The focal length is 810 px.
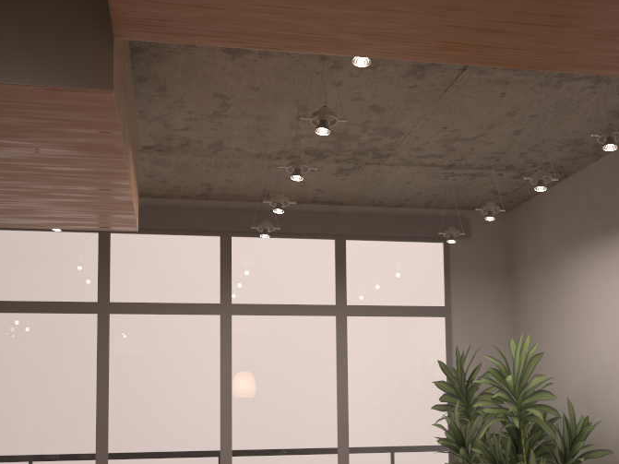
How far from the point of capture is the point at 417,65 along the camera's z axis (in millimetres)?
4456

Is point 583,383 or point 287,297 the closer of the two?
point 583,383

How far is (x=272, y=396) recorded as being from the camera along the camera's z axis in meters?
6.95

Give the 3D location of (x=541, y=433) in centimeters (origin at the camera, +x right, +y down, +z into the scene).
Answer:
(176, 152, 601)

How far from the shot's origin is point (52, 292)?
6.83 m

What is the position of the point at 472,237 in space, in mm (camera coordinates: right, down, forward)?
(1518, 53, 7572)

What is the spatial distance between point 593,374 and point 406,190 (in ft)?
7.06

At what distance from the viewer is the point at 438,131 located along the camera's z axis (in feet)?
18.0

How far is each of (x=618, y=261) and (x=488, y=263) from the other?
6.22ft

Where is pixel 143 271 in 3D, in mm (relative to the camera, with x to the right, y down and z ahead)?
(-1412, 343, 6992)

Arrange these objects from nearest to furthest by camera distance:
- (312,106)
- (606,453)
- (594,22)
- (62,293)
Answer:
(594,22) < (312,106) < (606,453) < (62,293)

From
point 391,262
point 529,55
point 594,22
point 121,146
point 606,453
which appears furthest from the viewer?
point 391,262

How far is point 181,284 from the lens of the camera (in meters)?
7.02

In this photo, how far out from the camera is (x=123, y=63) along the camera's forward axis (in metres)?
3.29

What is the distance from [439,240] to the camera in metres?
7.50

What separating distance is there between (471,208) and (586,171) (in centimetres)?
143

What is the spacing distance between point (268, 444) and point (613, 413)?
2.85 metres

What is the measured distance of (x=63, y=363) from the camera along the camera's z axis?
672cm

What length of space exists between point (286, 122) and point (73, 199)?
168 centimetres

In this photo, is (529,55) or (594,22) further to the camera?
(529,55)

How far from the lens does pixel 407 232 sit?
292 inches

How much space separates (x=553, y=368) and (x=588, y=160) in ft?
5.68

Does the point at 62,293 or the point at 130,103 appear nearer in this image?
the point at 130,103
